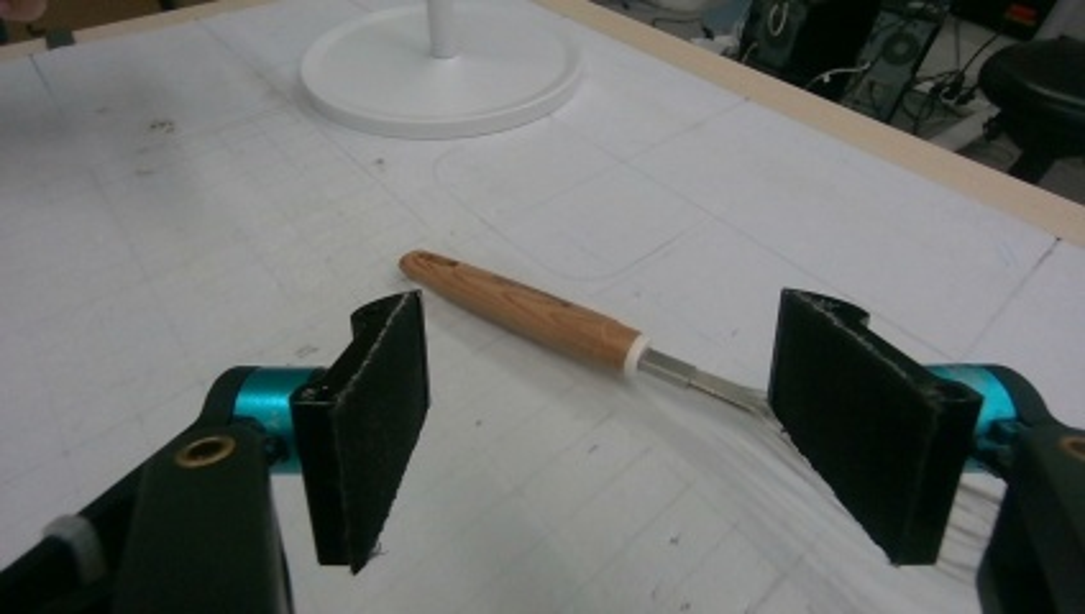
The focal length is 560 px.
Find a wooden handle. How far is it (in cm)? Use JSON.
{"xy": [556, 323], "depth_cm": 22.3}
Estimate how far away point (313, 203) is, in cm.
30.7
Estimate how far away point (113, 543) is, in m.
0.06
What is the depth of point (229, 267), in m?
0.27
